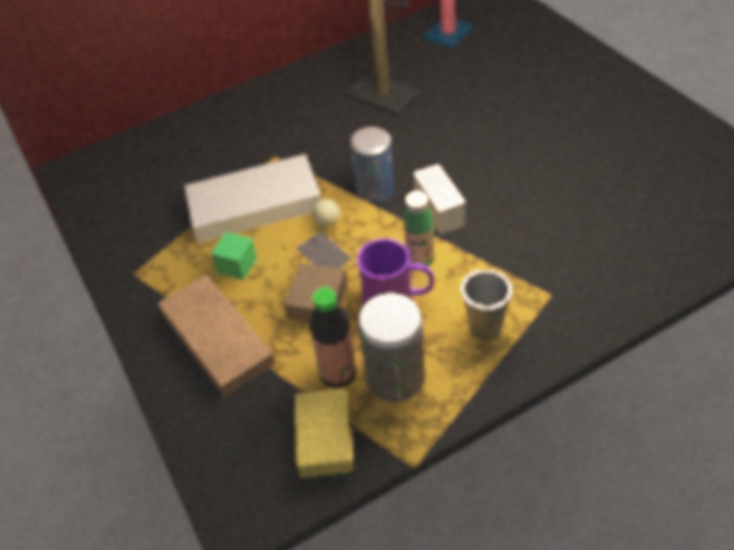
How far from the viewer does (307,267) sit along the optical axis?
1349 millimetres

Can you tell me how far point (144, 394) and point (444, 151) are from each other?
682 millimetres

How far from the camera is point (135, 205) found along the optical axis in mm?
1530

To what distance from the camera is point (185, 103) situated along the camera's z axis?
170.9cm

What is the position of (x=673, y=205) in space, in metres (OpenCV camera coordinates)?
(0.502, -0.115, 1.427)

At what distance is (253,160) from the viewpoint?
1.585 meters

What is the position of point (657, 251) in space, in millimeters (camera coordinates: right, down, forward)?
(454, -39, 1367)

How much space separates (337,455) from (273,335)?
0.817ft

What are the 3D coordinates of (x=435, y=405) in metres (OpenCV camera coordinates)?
(0.093, 0.179, 1.217)

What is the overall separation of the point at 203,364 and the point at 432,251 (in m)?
0.395

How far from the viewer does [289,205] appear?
1.452 meters

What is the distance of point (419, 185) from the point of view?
1441mm

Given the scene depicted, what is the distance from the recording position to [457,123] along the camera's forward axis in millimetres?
1605

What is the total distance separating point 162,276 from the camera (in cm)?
141.2

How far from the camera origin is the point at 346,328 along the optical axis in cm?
116.4
